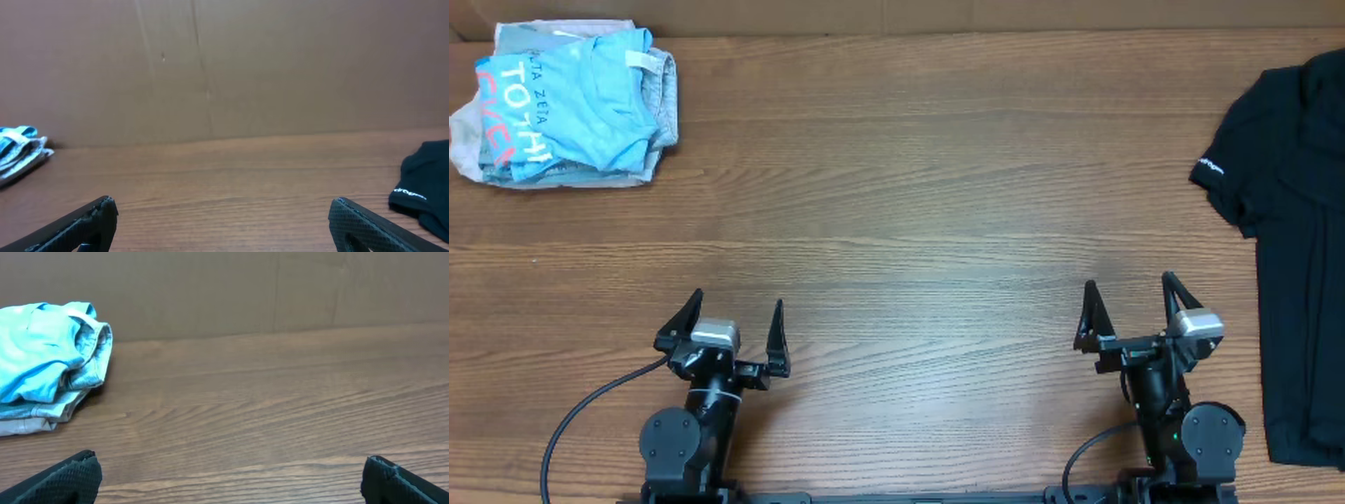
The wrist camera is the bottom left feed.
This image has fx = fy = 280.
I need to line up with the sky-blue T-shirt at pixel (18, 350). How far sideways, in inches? Left 11.0 inches
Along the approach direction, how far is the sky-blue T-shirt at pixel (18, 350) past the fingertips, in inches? 10.2 inches
